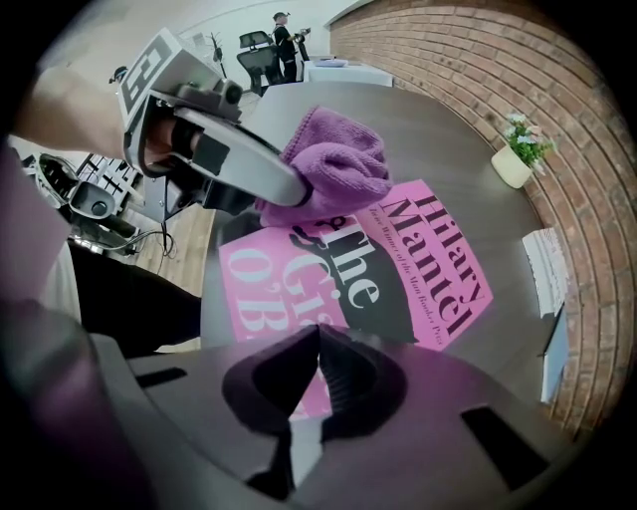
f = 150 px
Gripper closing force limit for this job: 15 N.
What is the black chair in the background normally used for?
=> It is normally used for sitting on, such as at a desk.
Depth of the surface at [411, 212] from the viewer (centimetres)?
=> 13.6 cm
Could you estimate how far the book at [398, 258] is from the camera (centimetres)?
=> 12.0 cm
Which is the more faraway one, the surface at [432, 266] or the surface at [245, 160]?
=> the surface at [432, 266]
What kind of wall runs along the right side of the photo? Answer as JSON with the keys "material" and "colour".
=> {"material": "brick", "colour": "reddish brown"}
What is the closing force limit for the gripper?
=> The gripper's closing force limit is 15 N.
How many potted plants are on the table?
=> Just one.
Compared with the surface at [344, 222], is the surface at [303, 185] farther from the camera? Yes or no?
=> no
